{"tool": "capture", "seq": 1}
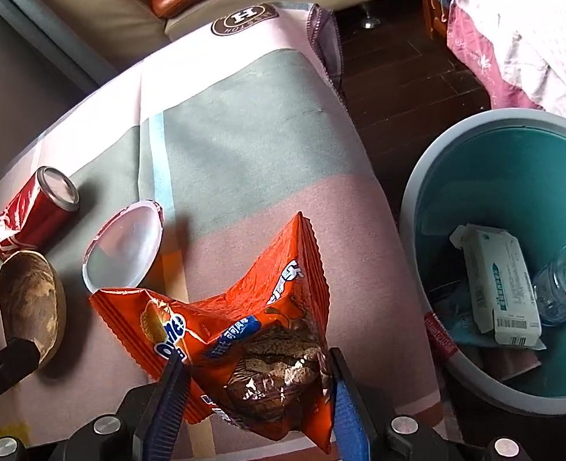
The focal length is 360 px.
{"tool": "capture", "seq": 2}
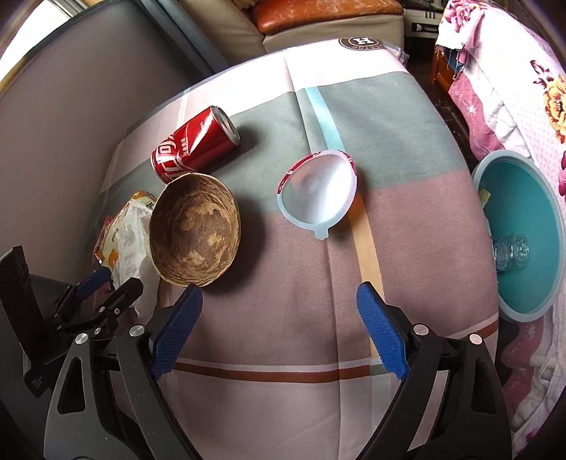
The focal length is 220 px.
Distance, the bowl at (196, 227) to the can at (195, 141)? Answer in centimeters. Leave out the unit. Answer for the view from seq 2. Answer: 8.8
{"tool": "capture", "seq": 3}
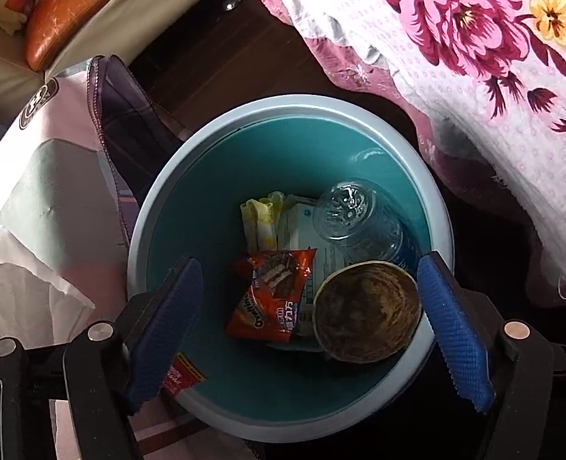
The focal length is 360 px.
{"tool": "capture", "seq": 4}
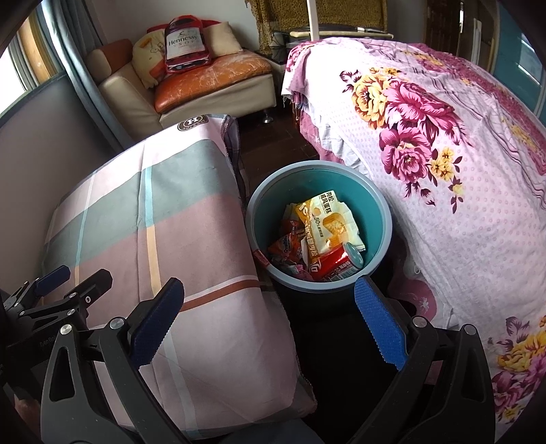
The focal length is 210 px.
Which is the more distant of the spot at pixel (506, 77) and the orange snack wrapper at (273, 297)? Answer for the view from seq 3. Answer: orange snack wrapper at (273, 297)
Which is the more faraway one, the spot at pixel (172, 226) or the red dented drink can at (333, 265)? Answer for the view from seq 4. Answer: red dented drink can at (333, 265)
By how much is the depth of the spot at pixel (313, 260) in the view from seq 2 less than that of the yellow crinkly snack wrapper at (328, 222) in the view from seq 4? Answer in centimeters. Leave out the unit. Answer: 21.1
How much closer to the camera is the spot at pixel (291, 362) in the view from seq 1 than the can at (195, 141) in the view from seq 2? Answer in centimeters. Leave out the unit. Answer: 9.9
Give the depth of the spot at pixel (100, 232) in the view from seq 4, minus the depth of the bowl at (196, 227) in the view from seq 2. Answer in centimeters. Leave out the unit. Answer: 9.8
